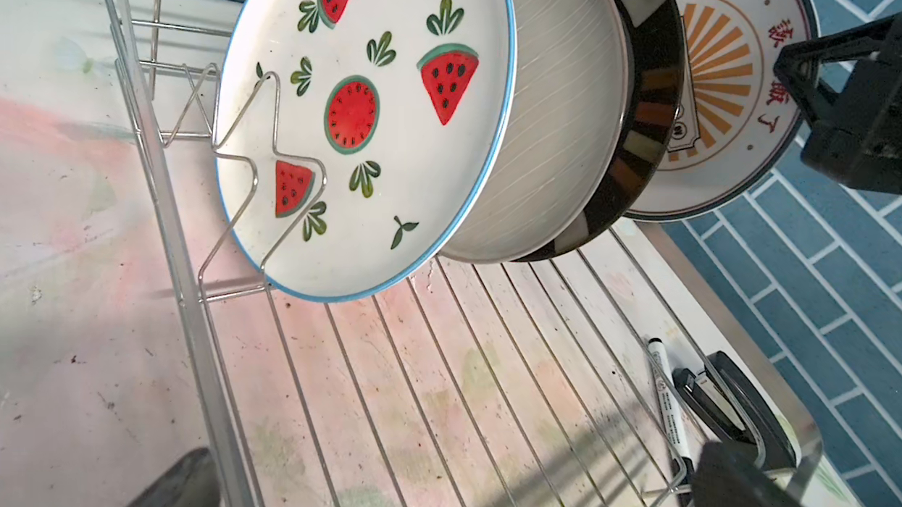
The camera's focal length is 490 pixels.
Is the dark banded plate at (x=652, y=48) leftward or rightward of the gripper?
Right.
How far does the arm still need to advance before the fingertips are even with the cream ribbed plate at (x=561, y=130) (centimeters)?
Around 21.3cm.
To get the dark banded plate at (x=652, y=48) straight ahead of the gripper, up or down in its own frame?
Up.
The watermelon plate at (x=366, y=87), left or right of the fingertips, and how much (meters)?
Left: 0.045m.
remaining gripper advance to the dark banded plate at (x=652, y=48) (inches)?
Around 8.5in.
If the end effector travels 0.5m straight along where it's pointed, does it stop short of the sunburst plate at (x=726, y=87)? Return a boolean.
False
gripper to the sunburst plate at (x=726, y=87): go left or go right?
Right.
